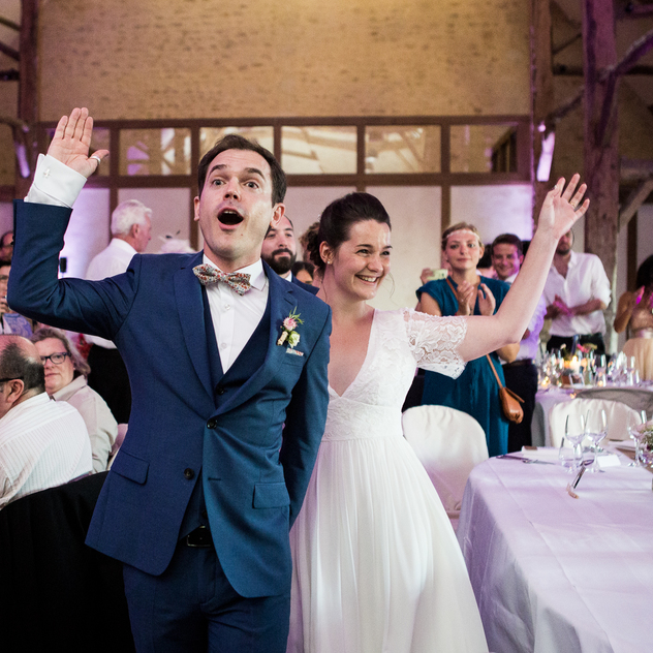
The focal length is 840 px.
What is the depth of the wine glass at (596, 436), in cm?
261.7
